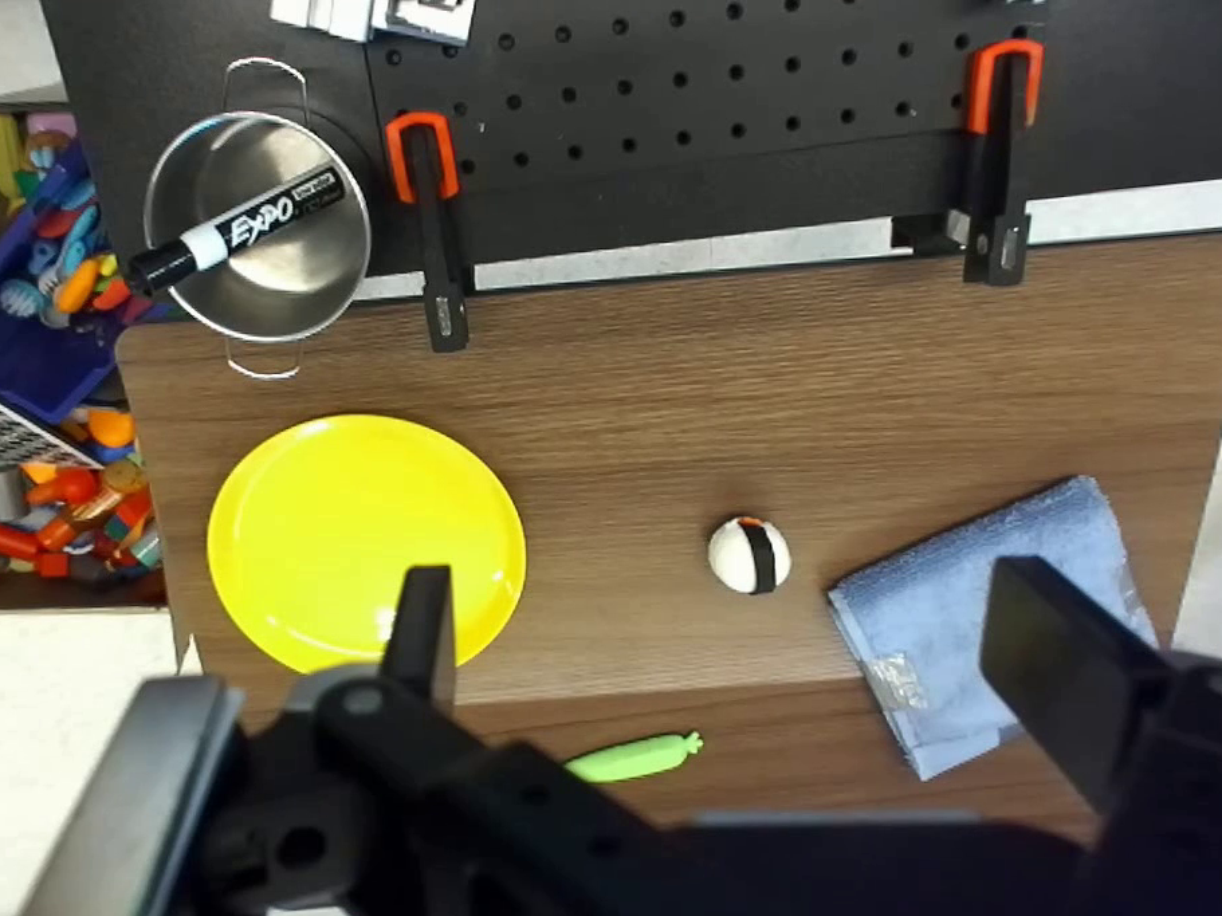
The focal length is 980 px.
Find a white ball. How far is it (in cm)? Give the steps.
Location: (747, 545)
Edge pixels: (708, 555), (789, 555)
Apparent size = 789 − 708 = 81 px
Actual size ≈ 4.7 cm
Distance = focal length × actual size ÷ apparent size = 980 × 4.7 ÷ 81 = 56.9 cm
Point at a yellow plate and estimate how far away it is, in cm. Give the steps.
Location: (360, 498)
Edge pixels: (207, 551), (522, 531)
Apparent size = √((522 − 207)² + (551 − 531)²) = 316 px
Actual size ≈ 18.6 cm
Distance = focal length × actual size ÷ apparent size = 980 × 18.6 ÷ 316 = 57.7 cm
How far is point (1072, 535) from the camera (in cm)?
59.6
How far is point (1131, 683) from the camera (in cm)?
12.5
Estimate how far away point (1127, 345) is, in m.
0.56
